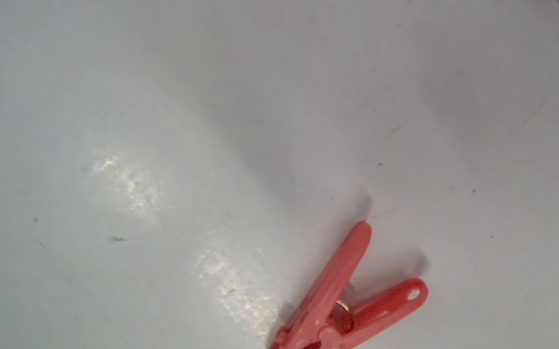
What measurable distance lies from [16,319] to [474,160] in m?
0.147

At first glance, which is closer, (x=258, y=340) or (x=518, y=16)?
(x=518, y=16)

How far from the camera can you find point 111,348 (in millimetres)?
152

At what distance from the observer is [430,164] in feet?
0.425

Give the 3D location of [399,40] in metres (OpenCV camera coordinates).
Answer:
(0.034, -0.035, 0.119)

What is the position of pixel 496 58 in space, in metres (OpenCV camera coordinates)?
(0.063, -0.031, 0.119)

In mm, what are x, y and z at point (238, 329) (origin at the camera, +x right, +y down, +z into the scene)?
(-12, 48, 149)

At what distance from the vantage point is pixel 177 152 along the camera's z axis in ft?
0.432

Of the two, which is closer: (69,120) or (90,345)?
(69,120)

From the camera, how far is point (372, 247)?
0.454ft

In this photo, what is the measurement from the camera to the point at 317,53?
0.122 m

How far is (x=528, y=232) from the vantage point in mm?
135

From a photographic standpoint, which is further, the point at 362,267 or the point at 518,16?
the point at 362,267

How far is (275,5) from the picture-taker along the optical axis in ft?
0.390

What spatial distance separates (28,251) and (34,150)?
0.029 meters

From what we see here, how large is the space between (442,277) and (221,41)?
0.097m

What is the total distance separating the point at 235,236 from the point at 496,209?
8.3 cm

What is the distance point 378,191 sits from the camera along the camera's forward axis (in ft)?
0.435

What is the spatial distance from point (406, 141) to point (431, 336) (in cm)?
6.7

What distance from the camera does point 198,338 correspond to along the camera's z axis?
0.150 m

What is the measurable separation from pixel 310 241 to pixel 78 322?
0.247ft
